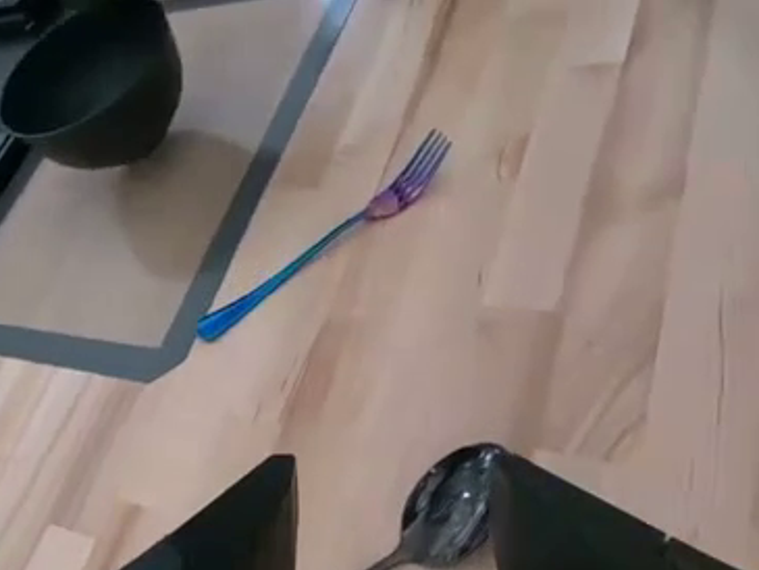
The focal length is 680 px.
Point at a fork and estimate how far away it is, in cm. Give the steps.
Pixel: (402, 192)
Edge pixels: (210, 340), (450, 144)
Apparent size = √((450 − 210)² + (340 − 144)²) = 310 px
Physical size ≈ 20.7 cm
Distance from the camera = focal length × physical size / apparent size = 680 × 20.7 / 310 = 45.4 cm
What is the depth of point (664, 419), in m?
0.32
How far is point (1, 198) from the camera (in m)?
0.62
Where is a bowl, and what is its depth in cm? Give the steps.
Pixel: (92, 88)
Edge pixels: (3, 121), (179, 62)
Apparent size = √((179 − 3)² + (121 − 62)²) = 186 px
Physical size ≈ 14.3 cm
Distance from the camera = focal length × physical size / apparent size = 680 × 14.3 / 186 = 52.3 cm
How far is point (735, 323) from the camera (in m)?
0.33
